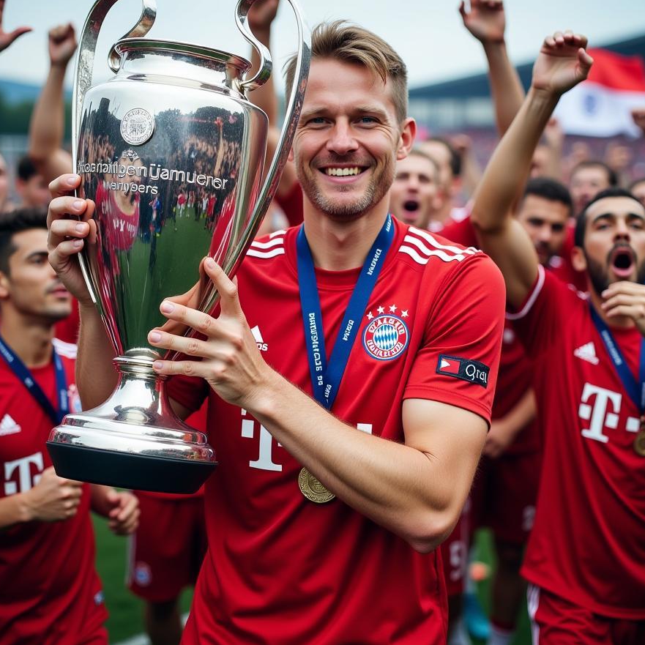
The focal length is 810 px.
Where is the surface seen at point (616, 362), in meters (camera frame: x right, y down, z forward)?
(1.09, 0.15, 2.97)

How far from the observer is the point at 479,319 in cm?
187

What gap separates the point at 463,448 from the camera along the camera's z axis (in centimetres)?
173

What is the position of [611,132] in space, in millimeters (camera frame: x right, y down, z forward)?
(3690, -2419, 10282)

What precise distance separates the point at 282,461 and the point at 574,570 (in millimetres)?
1545

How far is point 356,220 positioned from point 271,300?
0.96ft

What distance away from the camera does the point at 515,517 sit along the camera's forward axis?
4.61 meters

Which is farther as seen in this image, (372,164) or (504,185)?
(504,185)

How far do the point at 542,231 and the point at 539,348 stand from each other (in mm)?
1270

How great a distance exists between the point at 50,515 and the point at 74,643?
0.55 metres

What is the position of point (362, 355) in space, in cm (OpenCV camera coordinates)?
(9, 8, 191)

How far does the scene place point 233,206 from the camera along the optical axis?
171 cm

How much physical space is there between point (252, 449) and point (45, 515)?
1.07 meters

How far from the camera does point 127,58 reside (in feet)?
5.64

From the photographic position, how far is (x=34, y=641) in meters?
2.77

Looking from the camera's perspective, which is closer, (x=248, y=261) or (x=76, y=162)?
(x=76, y=162)

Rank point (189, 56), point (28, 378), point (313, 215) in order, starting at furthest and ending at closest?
point (28, 378) > point (313, 215) > point (189, 56)

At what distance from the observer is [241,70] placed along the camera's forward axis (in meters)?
1.77

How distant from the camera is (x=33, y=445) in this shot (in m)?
2.86

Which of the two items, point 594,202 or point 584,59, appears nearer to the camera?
point 584,59

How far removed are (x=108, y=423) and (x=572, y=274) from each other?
336cm

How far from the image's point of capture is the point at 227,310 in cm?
147

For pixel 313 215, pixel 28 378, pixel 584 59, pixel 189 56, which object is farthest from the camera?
pixel 28 378
